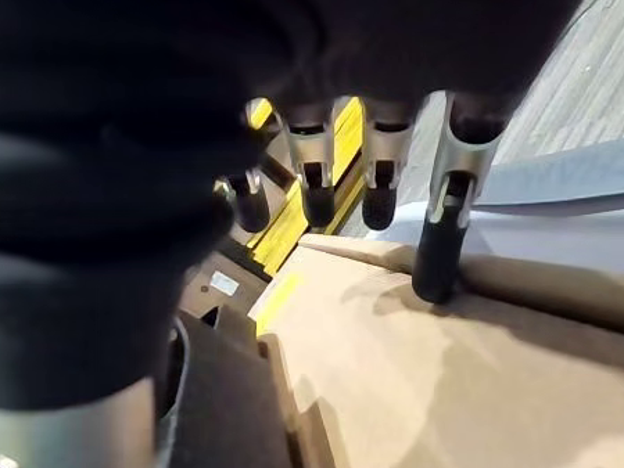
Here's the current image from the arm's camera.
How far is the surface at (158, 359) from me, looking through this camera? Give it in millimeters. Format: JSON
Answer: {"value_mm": 87}
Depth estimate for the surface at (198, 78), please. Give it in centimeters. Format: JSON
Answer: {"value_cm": 7.7}
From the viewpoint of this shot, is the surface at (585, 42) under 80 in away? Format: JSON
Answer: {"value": true}
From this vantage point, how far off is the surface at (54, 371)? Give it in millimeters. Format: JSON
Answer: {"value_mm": 65}
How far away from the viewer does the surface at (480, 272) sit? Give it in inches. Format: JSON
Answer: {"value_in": 6.4}
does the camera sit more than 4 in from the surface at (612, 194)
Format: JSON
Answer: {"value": true}
